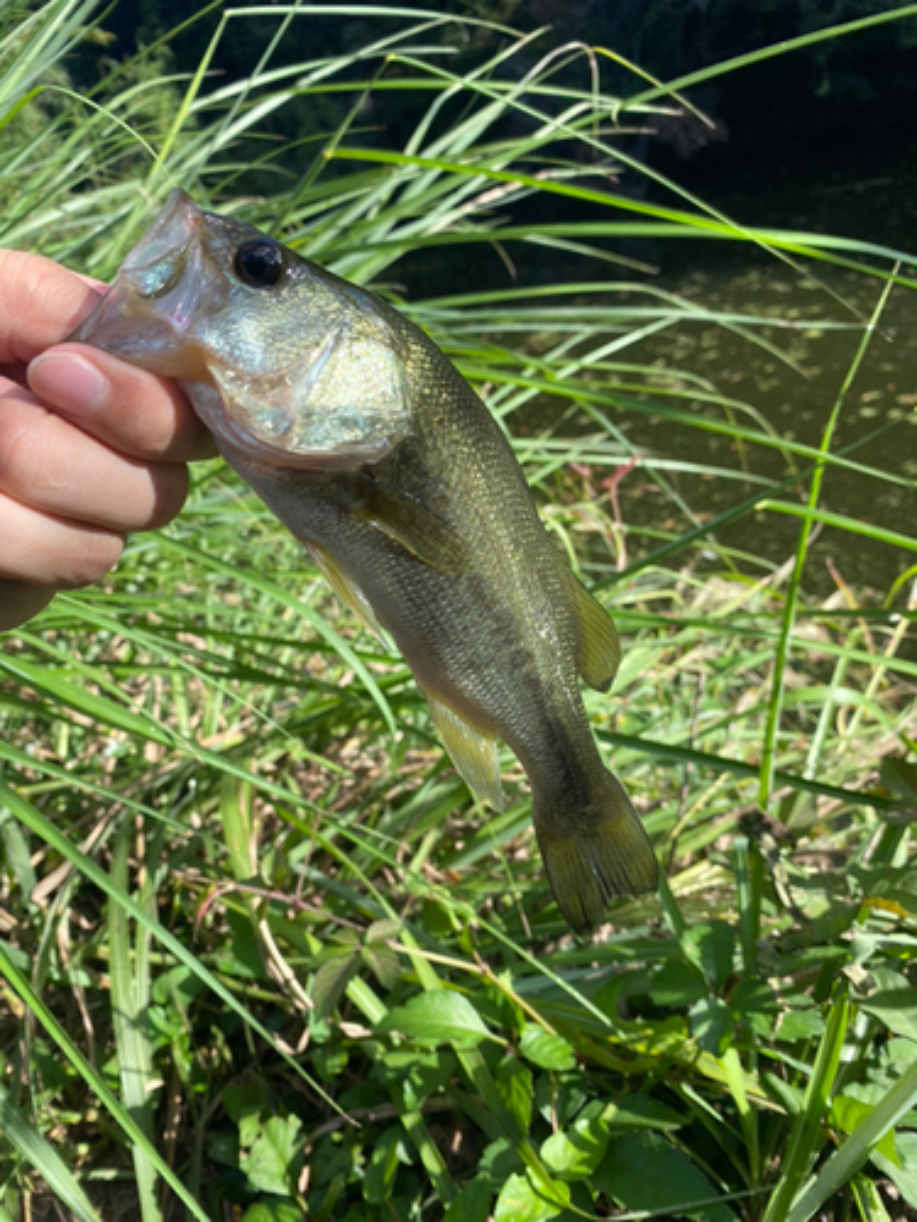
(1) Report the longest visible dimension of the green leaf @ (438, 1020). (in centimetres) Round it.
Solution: 5 centimeters.
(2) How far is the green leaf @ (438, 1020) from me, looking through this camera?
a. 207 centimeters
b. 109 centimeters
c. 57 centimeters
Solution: c
